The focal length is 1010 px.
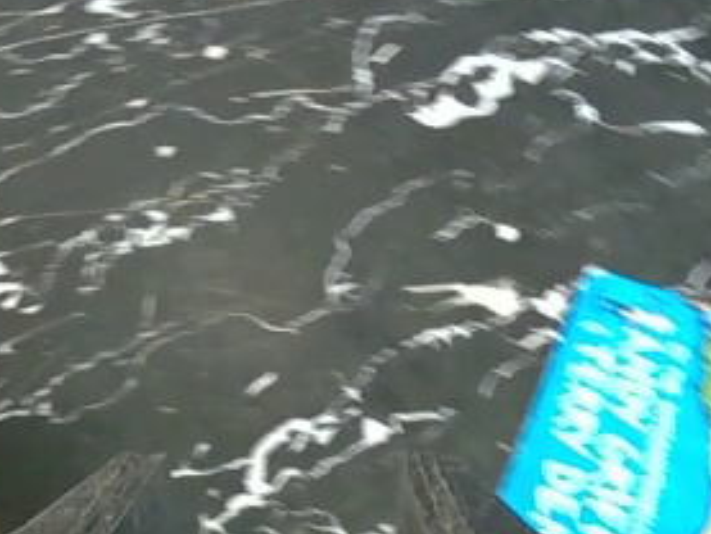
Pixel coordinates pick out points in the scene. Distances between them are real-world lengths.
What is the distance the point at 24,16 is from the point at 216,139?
0.356 ft

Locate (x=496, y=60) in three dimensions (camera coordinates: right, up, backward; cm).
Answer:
(5.1, 7.5, -37.9)

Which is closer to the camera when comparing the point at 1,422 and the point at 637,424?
the point at 637,424

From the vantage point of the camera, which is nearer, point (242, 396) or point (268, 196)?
point (242, 396)

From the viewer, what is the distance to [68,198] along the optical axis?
0.36m

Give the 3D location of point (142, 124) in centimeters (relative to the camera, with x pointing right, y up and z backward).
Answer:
(-7.9, 5.2, -37.7)

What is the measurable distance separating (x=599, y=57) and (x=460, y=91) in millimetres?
52

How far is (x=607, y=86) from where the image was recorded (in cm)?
36.8

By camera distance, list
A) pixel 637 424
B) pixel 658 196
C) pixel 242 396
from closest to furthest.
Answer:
pixel 637 424
pixel 242 396
pixel 658 196

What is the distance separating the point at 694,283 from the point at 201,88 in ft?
0.62

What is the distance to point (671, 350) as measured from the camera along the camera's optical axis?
11.22 inches

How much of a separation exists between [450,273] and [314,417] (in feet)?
0.22

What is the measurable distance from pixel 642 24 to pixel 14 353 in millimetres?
253

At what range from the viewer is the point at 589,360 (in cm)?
28.5

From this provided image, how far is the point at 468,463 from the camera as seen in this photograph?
0.30 metres

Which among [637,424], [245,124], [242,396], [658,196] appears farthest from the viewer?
[245,124]

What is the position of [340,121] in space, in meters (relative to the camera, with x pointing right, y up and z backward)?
(-0.006, 0.051, -0.369)

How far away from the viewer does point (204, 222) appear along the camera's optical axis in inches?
13.81

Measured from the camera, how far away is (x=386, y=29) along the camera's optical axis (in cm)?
39.1

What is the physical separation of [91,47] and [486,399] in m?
0.21

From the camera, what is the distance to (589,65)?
0.37 metres

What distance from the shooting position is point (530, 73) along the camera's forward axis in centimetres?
37.4

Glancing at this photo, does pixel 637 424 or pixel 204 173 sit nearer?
pixel 637 424
